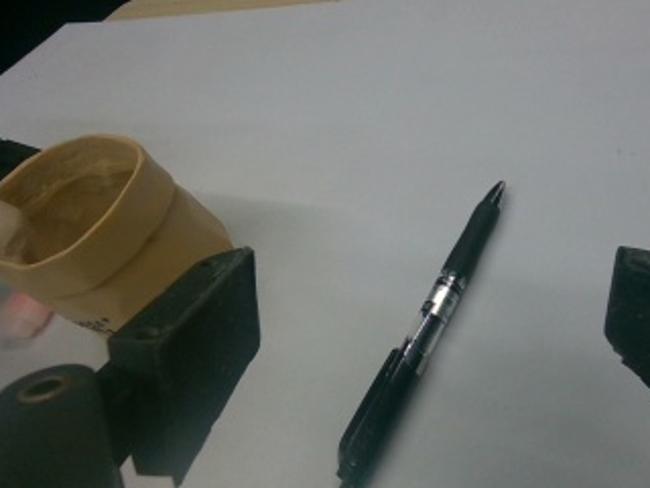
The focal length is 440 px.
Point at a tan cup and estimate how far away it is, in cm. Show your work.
Position in the image: (124, 230)
Opposite edges: (37, 297), (160, 167)
Size in pixels = √((160 - 37)² + (297 - 167)²) = 179 px
True size ≈ 6.3 cm
Distance from the camera = focal length · true size / size in pixels = 440 · 6.3 / 179 = 15.5 cm
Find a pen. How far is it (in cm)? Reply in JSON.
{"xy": [393, 385], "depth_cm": 15.7}
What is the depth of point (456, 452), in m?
0.146
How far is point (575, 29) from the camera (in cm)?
26.1
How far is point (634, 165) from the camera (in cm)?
19.4
